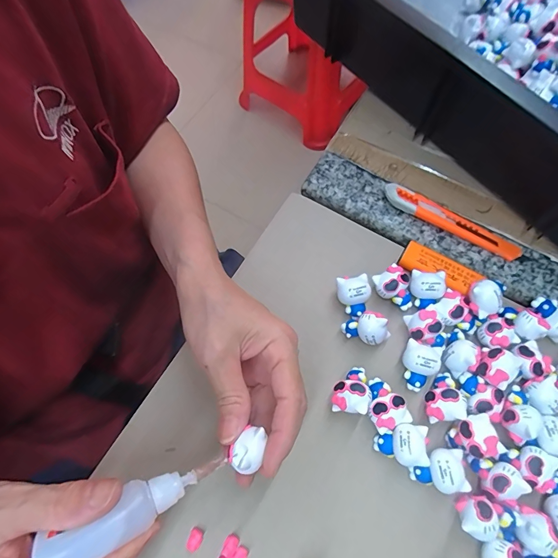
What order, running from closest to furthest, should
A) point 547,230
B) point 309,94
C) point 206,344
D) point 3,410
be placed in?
1. point 206,344
2. point 3,410
3. point 547,230
4. point 309,94

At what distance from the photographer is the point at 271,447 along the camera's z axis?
21.6 centimetres

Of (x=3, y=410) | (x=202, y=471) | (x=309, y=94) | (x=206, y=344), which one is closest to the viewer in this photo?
(x=202, y=471)

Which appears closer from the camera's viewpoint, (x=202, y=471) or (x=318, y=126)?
(x=202, y=471)

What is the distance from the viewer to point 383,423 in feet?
0.84

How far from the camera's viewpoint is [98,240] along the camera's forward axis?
0.860 feet

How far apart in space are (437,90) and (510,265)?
154mm

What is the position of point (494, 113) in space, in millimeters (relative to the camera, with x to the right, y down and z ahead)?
(152, -116, 265)

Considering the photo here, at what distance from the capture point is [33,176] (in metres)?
0.21

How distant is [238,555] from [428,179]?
326mm

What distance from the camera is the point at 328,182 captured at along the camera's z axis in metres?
0.35

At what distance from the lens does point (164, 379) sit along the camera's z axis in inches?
11.31

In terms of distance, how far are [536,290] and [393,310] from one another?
11.7 centimetres

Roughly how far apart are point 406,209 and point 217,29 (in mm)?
2036

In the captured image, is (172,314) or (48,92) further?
(172,314)

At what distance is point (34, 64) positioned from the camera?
0.21m

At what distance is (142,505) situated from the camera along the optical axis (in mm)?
184

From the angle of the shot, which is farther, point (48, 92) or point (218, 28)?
point (218, 28)

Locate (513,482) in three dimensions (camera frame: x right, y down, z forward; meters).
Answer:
(0.145, 0.126, 0.233)

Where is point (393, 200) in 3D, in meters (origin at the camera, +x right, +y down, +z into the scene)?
(0.100, -0.069, 0.328)

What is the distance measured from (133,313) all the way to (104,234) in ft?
0.51

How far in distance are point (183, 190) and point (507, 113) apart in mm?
249

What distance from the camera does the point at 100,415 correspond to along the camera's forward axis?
37.2 cm
